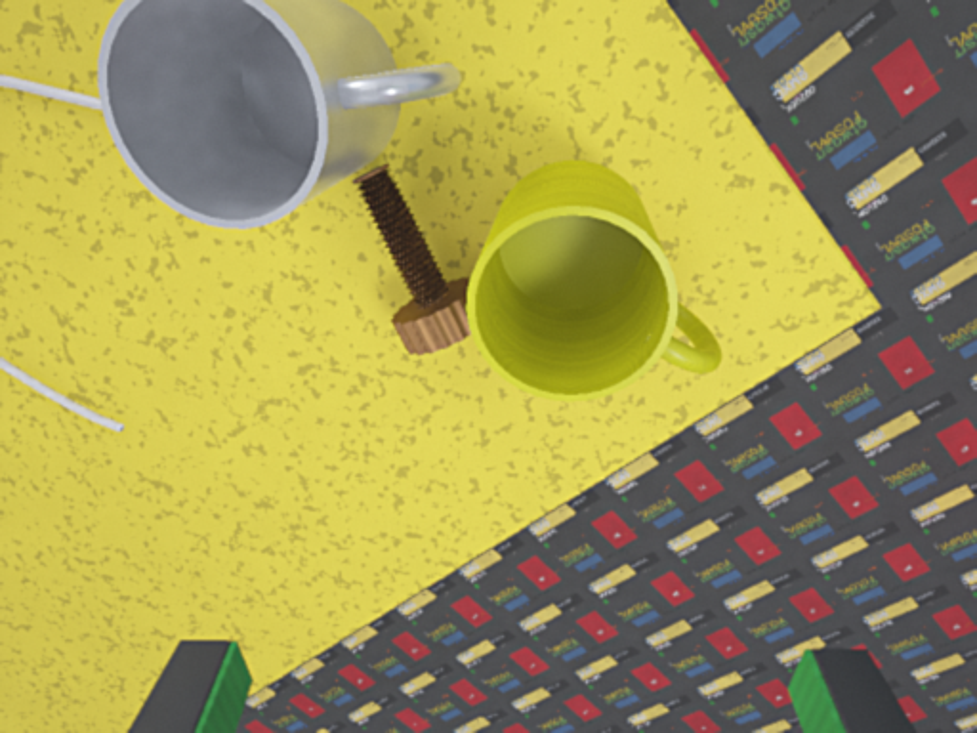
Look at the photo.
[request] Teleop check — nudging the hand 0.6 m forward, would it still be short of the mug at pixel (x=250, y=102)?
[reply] no
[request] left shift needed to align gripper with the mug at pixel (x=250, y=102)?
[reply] yes
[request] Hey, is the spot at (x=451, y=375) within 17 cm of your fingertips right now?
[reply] no
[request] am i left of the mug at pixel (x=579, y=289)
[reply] yes
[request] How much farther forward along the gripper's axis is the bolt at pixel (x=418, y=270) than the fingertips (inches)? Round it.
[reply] 8 in
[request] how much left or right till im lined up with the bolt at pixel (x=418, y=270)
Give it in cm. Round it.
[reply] left: 4 cm
